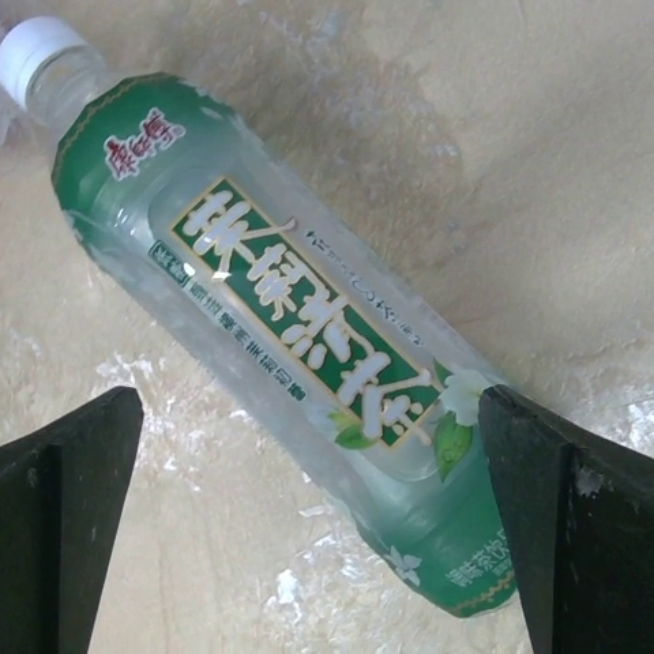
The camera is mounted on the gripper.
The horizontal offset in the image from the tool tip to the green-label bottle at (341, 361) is 0.8 cm to the right.
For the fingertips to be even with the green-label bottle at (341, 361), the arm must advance 0.7 cm.
